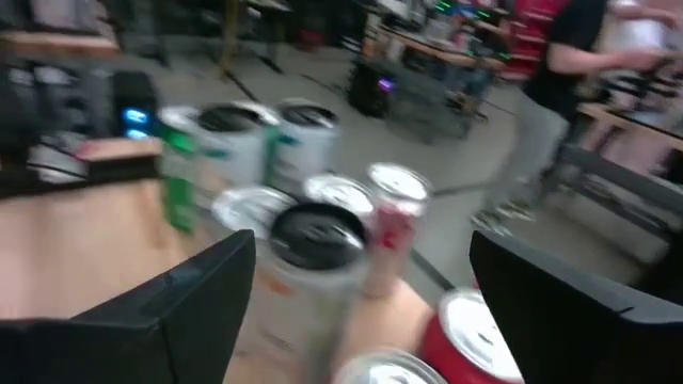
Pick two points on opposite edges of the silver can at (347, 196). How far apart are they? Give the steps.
Real span: about 6.0 cm
Edges: (308, 178), (374, 209)
Span in the image = sqrt((374 - 308)^2 + (209 - 178)^2) = 73 px
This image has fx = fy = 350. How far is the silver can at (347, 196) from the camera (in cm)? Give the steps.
Depth = focal length * real span / span in the image = 350 * 6.0 / 73 = 28.8 cm
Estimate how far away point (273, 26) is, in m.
4.386
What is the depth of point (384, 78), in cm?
345.7
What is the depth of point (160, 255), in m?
0.533
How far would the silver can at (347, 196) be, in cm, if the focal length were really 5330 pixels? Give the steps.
Depth = focal length * real span / span in the image = 5330 * 6.0 / 73 = 438.1 cm
